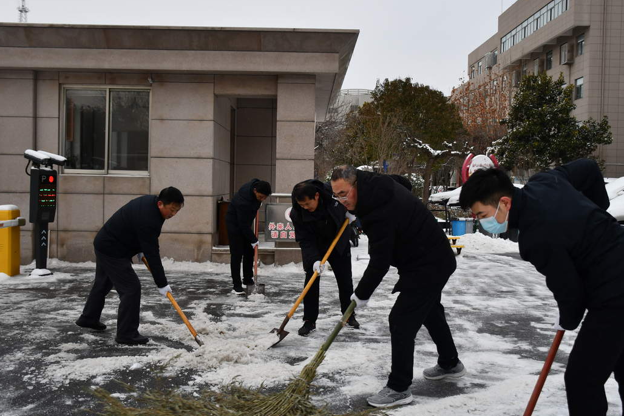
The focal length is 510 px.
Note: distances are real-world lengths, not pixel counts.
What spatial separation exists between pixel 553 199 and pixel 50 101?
8929 mm

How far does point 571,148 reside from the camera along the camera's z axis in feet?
72.2

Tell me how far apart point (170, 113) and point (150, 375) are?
6002mm

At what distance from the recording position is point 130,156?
9225 mm

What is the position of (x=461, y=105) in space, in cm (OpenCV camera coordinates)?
(1001, -686, 3378)

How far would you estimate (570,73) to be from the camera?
108 ft

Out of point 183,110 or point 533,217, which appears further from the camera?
point 183,110

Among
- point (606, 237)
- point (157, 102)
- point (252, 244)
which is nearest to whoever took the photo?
point (606, 237)

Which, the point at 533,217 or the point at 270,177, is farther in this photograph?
the point at 270,177

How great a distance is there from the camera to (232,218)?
6.95 meters

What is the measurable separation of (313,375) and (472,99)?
33.8 m

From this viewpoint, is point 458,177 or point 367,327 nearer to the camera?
point 367,327

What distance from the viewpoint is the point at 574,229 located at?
93.4 inches

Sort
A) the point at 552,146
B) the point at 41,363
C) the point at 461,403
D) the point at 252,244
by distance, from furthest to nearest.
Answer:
1. the point at 552,146
2. the point at 252,244
3. the point at 41,363
4. the point at 461,403

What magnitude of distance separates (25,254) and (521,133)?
19.7 meters

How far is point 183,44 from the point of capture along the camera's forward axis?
28.3 feet

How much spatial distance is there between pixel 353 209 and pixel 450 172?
41.1 m

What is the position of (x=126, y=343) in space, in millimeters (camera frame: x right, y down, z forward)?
(-1703, 1242, 4662)

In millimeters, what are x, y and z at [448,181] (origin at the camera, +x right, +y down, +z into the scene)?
(12226, -2349, 45419)

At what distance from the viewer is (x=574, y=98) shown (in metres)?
32.4

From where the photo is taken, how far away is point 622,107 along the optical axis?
30290 millimetres

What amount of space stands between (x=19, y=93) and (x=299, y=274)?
586 cm

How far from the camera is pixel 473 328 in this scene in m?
5.39
